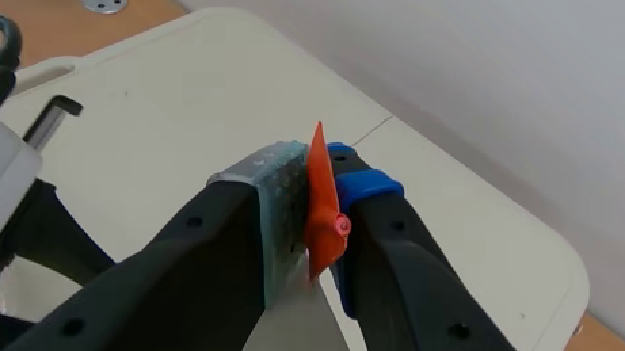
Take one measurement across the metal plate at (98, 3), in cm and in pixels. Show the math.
True size ≈ 7.3 cm
Opposite edges: (83, 1), (126, 1)
Apparent size = 126 − 83 = 43 px
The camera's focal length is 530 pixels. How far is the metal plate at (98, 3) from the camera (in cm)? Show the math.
Depth = focal length × true size / apparent size = 530 × 7.3 / 43 = 90.0 cm
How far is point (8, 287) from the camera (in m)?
0.390
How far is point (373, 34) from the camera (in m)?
0.737
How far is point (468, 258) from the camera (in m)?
0.497
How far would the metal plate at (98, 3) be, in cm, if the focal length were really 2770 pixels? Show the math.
Depth = focal length × true size / apparent size = 2770 × 7.3 / 43 = 470.3 cm
